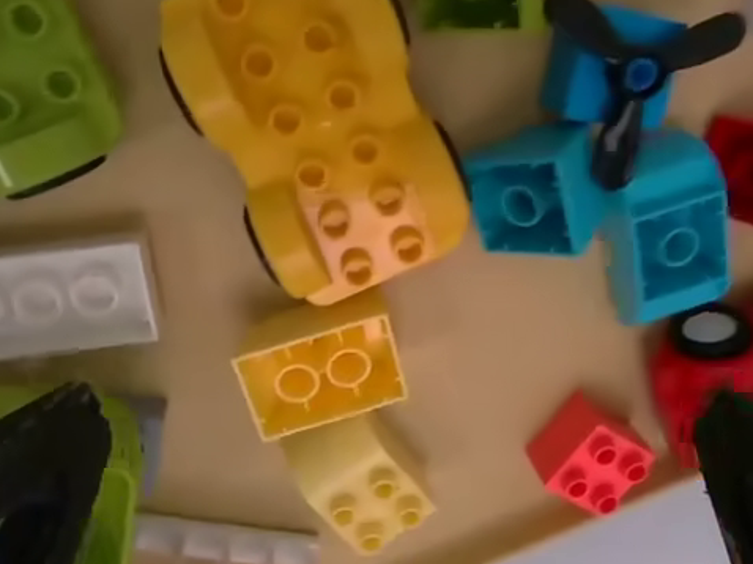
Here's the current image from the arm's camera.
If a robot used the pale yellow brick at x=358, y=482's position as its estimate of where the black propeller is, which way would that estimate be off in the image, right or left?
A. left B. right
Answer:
A
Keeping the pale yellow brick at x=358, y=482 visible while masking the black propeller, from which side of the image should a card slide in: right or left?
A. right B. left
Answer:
A
